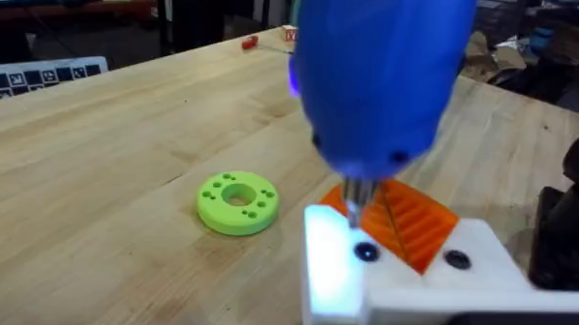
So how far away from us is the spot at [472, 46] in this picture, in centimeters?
146.2 cm
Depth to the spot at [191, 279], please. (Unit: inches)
12.5 in
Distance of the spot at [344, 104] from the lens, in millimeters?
86 mm
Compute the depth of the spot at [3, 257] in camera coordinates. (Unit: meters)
0.308 m
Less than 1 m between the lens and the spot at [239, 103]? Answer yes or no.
yes
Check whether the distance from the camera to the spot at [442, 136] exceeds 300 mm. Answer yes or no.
yes
